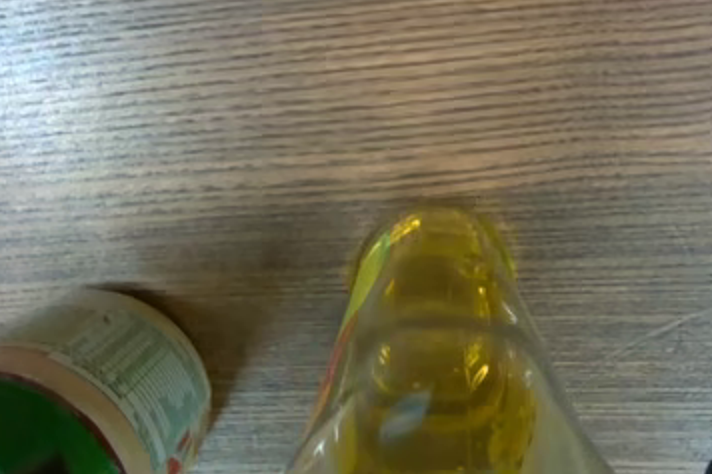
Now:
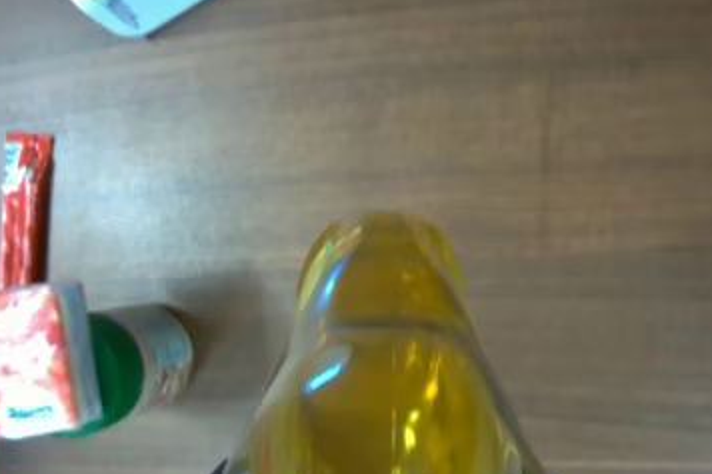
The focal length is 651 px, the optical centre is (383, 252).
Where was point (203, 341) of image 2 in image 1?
[226, 355]
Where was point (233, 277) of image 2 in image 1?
[284, 220]
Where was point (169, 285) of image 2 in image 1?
[136, 241]
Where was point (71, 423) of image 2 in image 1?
out of view
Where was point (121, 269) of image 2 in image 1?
[17, 212]
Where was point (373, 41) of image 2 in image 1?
out of view
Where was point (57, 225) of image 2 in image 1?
out of view
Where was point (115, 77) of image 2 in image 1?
out of view
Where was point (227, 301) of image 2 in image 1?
[274, 271]
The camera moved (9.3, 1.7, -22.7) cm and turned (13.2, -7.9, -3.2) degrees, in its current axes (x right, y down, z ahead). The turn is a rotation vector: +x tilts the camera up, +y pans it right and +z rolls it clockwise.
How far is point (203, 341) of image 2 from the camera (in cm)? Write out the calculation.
In image 1: (226, 355)
Lens distortion: small
With the camera's turn undone = (226, 355) rotated by (-13.2, 7.9, 3.2) degrees = (302, 506)
Disparity in y = 506 − 341 = 165 px
Pixels from centre = 506 − 252 = 254 px
Depth = (focal length × move down − pixels from centre × move ahead) / disparity = (651 × 1.7 − 254 × (-22.7)) / 165 = (1106.7 − (-5765.8)) / 165 = 6872.5 / 165 = 41.7 cm
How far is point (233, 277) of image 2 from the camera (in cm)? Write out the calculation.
In image 1: (284, 220)
Lens distortion: small
With the camera's turn undone = (284, 220) rotated by (-13.2, 7.9, 3.2) degrees = (372, 368)
Disparity in x = 372 − 233 = 139 px
Pixels from centre = 372 − 383 = -11 px
Depth = (focal length × move right − pixels from centre × move ahead) / disparity = (651 × 9.3 − (-11) × (-22.7)) / 139 = (6054.3 − 249.7) / 139 = 5804.6 / 139 = 41.8 cm
